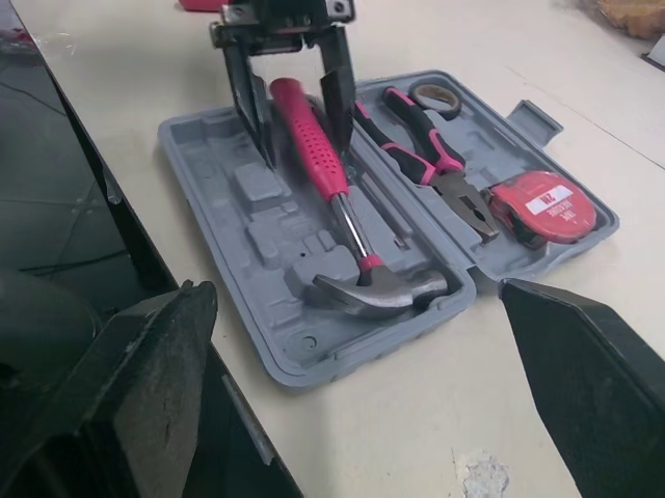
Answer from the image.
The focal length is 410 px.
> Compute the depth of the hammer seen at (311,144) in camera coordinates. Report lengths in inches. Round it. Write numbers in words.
Ten inches.
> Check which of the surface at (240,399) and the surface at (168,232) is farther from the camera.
The surface at (168,232).
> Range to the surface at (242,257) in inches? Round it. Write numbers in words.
Nine inches.
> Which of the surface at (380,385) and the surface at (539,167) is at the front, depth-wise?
The surface at (380,385).
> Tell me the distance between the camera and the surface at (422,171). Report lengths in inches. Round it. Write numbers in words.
Eleven inches.
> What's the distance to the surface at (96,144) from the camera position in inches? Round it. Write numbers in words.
Eleven inches.
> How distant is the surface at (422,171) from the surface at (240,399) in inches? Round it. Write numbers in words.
Seven inches.
